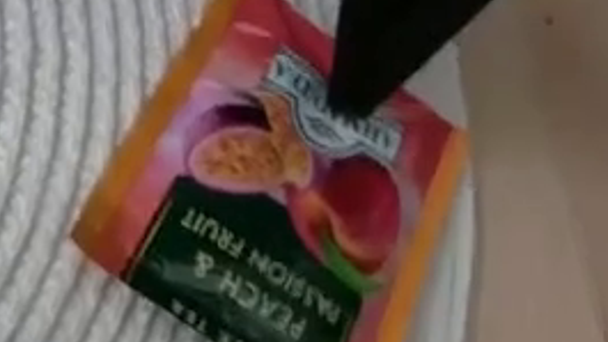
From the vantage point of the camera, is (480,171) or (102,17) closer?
(102,17)

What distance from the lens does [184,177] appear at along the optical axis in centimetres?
14.3

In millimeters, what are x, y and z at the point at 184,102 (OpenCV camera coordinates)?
(-24, -14, 150)

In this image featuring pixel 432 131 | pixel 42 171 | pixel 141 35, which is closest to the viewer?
pixel 42 171

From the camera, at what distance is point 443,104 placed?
0.623 ft

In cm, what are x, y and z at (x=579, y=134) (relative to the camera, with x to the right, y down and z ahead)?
(6.9, -0.8, 21.2)

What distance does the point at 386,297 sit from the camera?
15.8 cm

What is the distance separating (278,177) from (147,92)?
3.1cm

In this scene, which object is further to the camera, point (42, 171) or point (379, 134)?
point (379, 134)

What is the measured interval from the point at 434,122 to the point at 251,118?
0.047m

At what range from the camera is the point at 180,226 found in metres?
0.139

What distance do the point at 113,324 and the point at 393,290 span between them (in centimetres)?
6.0

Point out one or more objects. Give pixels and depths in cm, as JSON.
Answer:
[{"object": "packet", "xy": [271, 198], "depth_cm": 15.0}]

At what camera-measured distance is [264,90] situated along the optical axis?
6.23 inches

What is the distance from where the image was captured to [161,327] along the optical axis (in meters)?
0.135

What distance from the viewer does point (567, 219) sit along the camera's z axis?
200 millimetres

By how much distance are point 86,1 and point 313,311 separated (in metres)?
0.077

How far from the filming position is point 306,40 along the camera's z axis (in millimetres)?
167
